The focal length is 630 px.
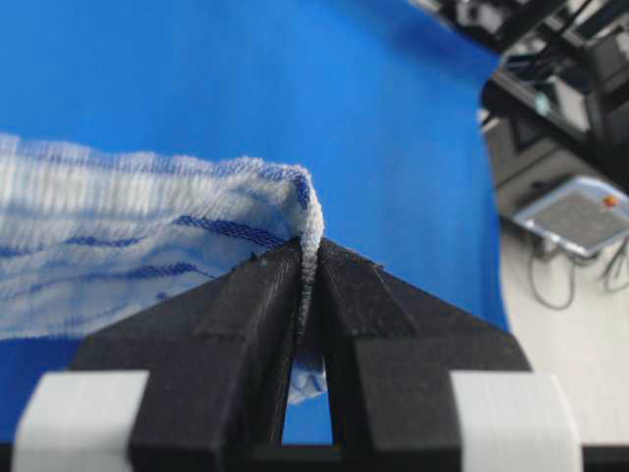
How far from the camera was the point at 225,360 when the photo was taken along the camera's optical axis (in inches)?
3.47

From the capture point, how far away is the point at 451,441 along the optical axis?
0.237 ft

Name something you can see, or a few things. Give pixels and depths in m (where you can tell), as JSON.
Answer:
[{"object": "towel", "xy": [129, 235]}, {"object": "tablet", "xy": [574, 217], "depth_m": 1.241}]

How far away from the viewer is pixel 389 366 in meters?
0.09

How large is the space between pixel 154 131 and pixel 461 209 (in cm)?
22.2

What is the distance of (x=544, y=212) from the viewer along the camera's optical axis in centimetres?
125.1

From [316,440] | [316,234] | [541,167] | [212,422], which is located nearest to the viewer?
[212,422]

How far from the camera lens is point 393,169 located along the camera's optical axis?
407 mm

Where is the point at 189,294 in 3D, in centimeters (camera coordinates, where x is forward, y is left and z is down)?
(11.4, 2.1, 1.1)

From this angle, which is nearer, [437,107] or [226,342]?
[226,342]

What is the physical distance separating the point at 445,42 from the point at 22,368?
39.8 centimetres

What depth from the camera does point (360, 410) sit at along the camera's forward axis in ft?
0.28

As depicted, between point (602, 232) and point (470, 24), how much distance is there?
0.87m

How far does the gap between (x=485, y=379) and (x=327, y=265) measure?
5.9cm

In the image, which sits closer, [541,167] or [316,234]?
[316,234]

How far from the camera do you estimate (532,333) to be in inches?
53.74

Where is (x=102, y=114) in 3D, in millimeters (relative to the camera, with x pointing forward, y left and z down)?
(294, 94, -55)

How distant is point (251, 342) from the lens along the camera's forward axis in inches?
3.60
